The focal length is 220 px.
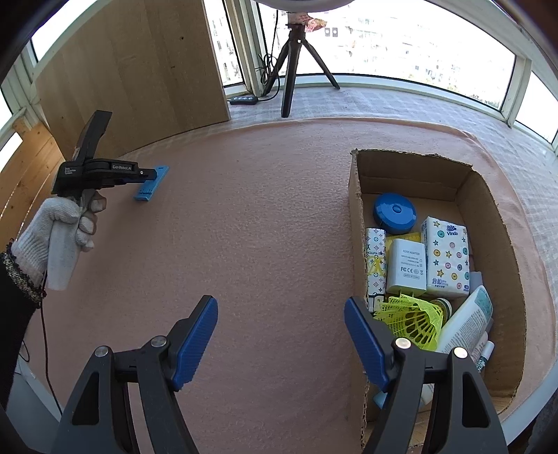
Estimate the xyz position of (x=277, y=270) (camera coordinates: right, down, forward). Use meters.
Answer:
(-0.002, 0.028, 0.214)

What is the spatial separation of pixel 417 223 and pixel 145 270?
0.336 meters

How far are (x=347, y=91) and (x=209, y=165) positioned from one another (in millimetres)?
359

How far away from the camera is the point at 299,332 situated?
182mm

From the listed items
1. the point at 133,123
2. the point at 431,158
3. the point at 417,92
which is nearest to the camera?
the point at 431,158

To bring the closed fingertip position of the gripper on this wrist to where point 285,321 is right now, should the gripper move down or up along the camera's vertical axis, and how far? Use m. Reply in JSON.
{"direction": "down", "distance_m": 0.036}

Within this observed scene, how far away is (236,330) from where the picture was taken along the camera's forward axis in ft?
0.622

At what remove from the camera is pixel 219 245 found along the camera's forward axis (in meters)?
0.237

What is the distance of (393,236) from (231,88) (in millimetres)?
511

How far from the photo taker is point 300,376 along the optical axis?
16.2 centimetres

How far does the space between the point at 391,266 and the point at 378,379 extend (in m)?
0.130

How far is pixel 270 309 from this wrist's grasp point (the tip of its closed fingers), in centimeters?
7.2

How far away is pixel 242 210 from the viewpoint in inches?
10.06

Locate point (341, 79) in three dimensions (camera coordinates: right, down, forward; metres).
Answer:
(0.153, -0.407, 0.410)

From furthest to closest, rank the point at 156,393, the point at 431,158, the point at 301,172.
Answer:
1. the point at 301,172
2. the point at 431,158
3. the point at 156,393

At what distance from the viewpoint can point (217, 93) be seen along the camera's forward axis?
0.329m

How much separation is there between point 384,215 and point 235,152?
23.9 cm

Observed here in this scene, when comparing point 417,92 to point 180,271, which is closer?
point 180,271

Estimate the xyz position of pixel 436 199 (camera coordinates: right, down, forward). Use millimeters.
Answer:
(202, -55, 220)

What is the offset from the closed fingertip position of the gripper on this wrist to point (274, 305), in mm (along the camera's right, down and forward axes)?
(-7, 23, 68)

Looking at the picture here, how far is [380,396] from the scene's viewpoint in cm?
12.4

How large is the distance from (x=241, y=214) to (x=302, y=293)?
119mm

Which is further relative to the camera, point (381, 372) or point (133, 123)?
point (133, 123)

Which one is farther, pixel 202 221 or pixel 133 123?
pixel 133 123

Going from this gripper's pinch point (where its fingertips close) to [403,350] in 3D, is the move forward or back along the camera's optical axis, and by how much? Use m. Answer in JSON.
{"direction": "back", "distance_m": 0.064}

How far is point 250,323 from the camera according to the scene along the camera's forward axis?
0.628 feet

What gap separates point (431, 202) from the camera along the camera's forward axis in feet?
0.723
